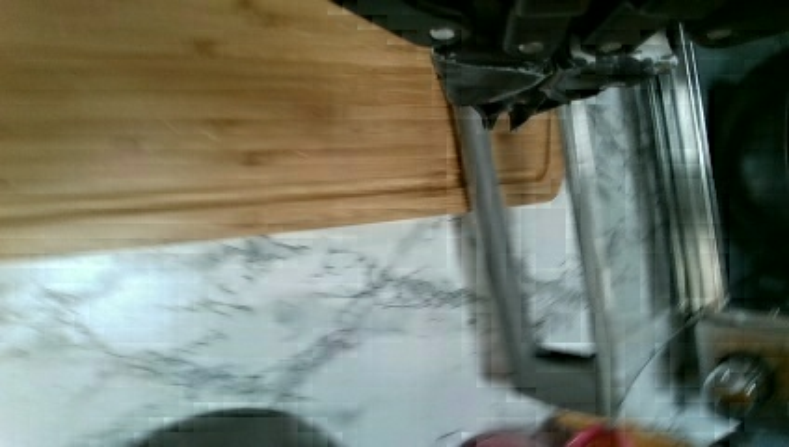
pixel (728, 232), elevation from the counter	0.05 m.
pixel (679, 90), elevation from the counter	0.04 m.
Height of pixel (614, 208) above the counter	0.00 m.
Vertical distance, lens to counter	0.28 m.
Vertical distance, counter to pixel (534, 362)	0.05 m.
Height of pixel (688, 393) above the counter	0.00 m.
